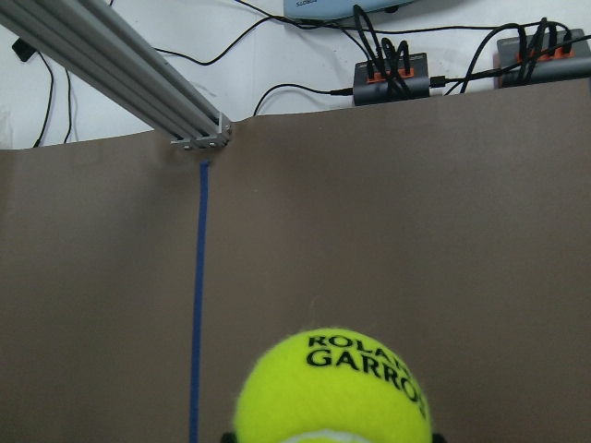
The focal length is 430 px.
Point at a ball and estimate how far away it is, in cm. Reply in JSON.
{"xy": [329, 385], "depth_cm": 13.5}
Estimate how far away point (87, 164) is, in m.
0.558
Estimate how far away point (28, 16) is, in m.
0.290
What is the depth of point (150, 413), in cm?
45.5
